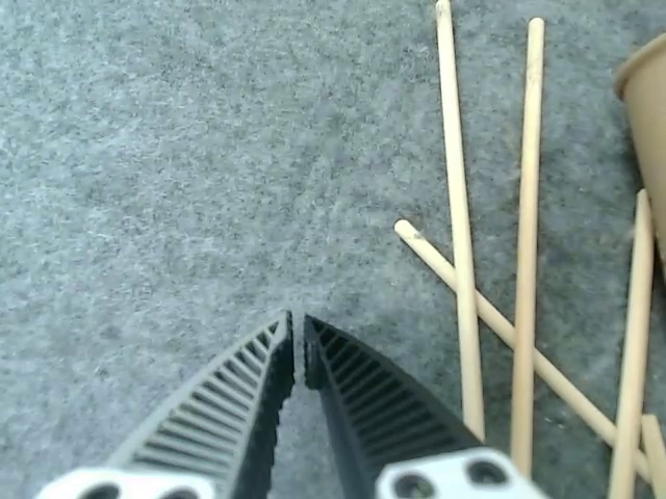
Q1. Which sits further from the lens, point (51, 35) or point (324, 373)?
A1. point (51, 35)

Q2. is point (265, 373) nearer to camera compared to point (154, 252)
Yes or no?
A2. yes

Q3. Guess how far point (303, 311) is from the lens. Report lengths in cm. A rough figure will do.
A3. approx. 15cm

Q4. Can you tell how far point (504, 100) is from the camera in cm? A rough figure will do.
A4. approx. 17cm

